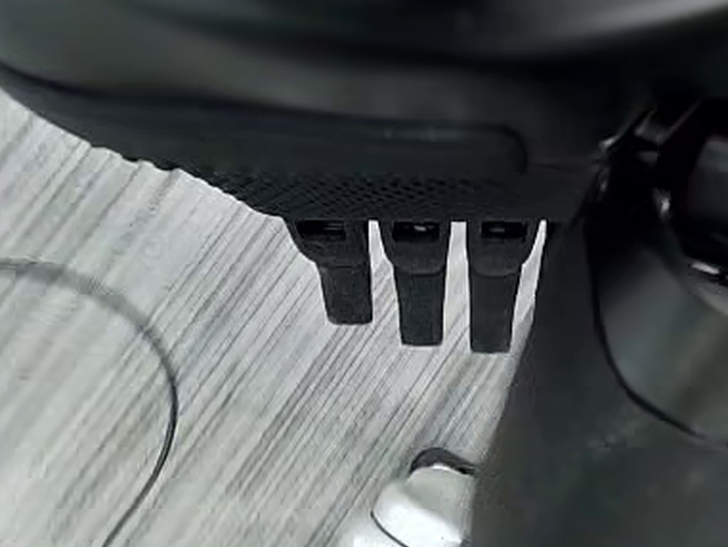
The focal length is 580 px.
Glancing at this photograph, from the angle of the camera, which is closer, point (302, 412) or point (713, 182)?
point (713, 182)

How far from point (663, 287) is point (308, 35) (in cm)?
4.2

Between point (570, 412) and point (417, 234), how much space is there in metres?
0.068

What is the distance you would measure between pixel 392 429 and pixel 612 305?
55.7 centimetres

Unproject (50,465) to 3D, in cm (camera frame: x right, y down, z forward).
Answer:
(-28.7, 18.1, 59.5)

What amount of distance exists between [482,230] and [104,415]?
1.861 feet

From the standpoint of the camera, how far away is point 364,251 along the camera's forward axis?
0.481 feet

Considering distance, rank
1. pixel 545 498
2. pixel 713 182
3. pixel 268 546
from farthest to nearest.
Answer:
pixel 268 546 → pixel 545 498 → pixel 713 182

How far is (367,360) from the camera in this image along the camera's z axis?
606mm

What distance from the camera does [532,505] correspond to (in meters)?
0.079

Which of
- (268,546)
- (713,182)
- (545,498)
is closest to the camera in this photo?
(713,182)

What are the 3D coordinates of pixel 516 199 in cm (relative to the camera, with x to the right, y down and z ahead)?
(2.1, -1.0, 7.9)

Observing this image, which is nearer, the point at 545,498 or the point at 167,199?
the point at 545,498

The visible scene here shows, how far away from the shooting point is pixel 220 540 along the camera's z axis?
0.585 metres

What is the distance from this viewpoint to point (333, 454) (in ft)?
1.949

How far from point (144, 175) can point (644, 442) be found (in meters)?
0.621

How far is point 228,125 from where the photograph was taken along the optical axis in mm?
60

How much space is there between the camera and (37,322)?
608 mm

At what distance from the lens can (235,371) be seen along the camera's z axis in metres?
0.604

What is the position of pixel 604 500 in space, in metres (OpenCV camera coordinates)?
(0.031, 0.029, 0.069)

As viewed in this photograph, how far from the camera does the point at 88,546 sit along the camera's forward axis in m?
0.587

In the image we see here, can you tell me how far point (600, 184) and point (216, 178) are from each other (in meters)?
0.048
